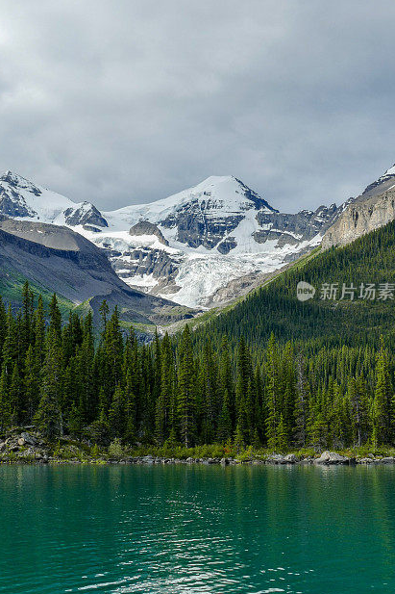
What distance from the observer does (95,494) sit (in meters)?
60.7

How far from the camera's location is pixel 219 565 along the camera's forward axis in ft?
106

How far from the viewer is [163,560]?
3334 centimetres

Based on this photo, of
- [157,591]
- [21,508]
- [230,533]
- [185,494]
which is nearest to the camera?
[157,591]

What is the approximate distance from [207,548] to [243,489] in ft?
103

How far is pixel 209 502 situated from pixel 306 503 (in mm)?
9073

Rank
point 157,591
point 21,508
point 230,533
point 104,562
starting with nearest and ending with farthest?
point 157,591, point 104,562, point 230,533, point 21,508

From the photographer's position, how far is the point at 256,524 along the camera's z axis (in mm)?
44296

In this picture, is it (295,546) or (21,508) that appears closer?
(295,546)

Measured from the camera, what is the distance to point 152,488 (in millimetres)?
67341

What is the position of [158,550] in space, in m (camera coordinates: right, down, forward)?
(-2.40, 15.43, 35.87)

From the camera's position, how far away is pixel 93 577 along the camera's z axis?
29.8 m

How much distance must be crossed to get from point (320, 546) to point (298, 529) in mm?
5025

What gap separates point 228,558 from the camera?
111 ft

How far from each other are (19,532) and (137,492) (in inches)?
971

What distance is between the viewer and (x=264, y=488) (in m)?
67.7

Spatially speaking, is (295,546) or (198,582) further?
(295,546)

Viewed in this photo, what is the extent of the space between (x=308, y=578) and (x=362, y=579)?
2763 millimetres

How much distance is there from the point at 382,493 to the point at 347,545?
29434mm

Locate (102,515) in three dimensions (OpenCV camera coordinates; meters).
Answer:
(-7.74, 17.81, 47.87)

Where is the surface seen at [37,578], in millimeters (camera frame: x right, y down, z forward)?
(-7984, 14084, 29457)

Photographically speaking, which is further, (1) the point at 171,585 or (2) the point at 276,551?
(2) the point at 276,551

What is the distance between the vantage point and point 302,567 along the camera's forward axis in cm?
3213
